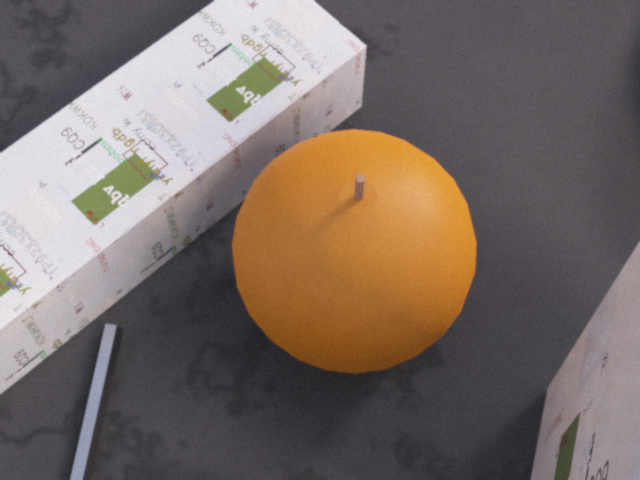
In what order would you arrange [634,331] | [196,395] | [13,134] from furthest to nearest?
[13,134] → [196,395] → [634,331]

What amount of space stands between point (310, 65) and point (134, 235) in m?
0.078

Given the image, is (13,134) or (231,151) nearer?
(231,151)

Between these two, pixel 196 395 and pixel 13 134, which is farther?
pixel 13 134

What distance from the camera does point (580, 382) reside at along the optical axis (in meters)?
0.269

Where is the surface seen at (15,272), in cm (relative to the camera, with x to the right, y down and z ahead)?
(-8.7, 0.9, 30.4)

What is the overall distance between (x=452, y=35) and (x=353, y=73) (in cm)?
5.7

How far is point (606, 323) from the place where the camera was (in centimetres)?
25.3

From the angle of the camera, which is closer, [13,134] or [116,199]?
[116,199]

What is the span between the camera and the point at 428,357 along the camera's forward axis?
33.2 cm

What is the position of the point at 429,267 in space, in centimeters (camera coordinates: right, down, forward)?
(2.9, 0.7, 28.4)

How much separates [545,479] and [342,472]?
0.062 meters

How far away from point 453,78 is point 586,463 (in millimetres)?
181

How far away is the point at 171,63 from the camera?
337mm

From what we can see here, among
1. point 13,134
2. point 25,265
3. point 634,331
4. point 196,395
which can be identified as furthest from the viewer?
point 13,134

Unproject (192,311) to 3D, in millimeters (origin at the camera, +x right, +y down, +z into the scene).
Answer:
(-41, 23, 339)

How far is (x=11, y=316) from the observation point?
0.298 metres

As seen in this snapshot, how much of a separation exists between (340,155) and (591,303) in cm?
10.5

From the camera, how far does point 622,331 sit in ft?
0.757

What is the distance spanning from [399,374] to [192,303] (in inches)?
2.73

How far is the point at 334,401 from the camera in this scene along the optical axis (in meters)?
0.326

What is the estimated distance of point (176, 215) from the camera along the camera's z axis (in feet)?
1.074

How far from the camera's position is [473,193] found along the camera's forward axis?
1.177ft
